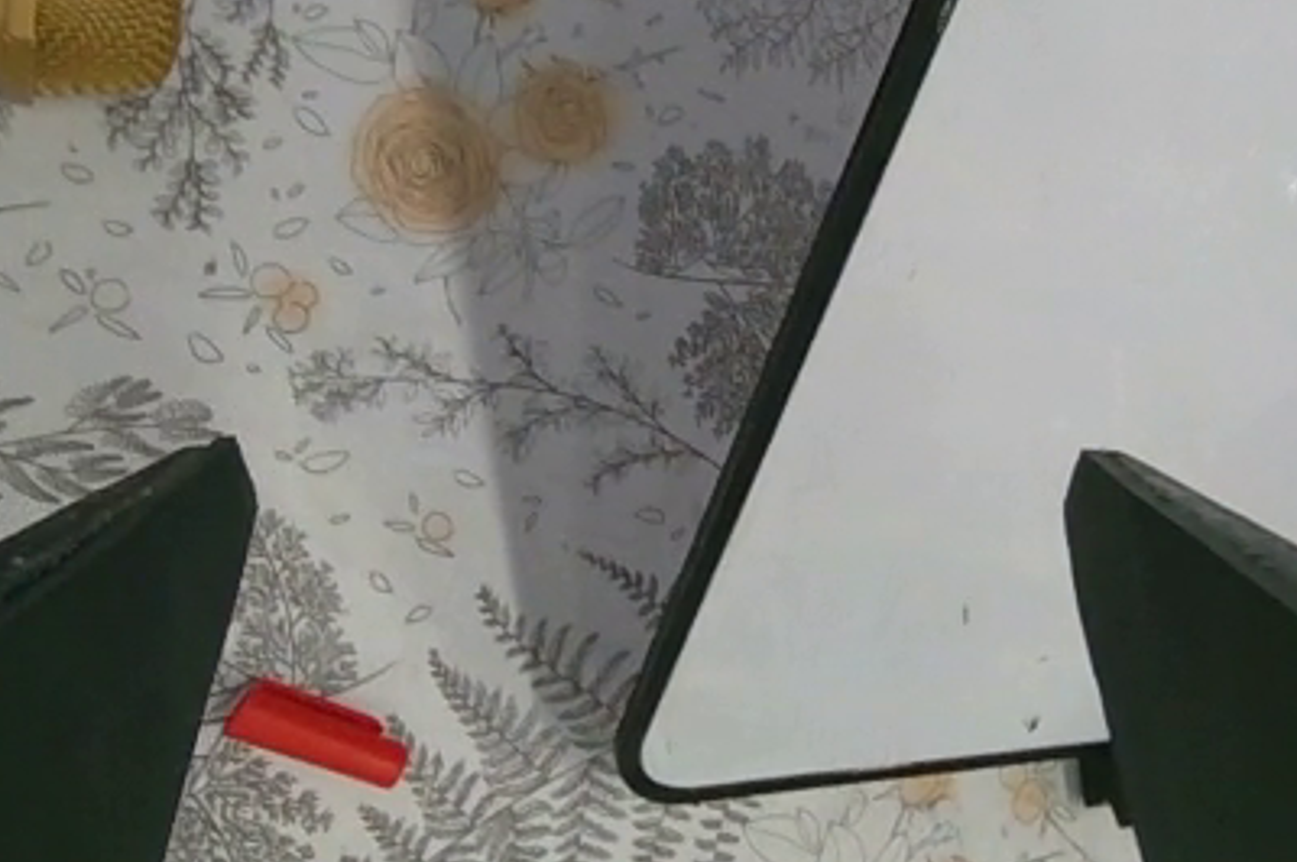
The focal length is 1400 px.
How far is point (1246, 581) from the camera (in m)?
0.103
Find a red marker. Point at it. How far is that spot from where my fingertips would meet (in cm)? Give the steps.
Where the fingertips would meet: pixel (651, 480), depth ≈ 14.9 cm
Red marker: pixel (286, 724), depth ≈ 31.2 cm
Ahead = object depth - fingertip depth = 31.2 - 14.9 = 16.3 cm
Right of the fingertips ≈ -8.4 cm
Down from the fingertips ≈ 7.6 cm
Straight-line distance = sqrt(ahead^2 + right^2 + down^2) = sqrt(16.3^2 + (-8.4)^2 + 7.6^2) = 19.8 cm
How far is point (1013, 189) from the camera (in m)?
0.255
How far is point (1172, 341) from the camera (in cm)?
29.7
